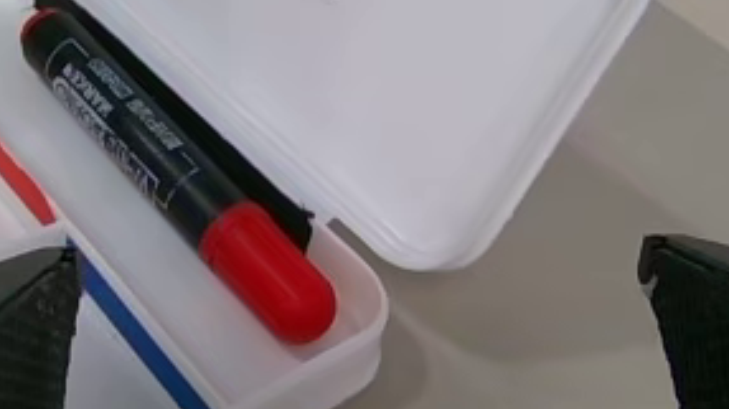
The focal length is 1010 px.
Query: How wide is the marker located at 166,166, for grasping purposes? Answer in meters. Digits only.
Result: 0.015
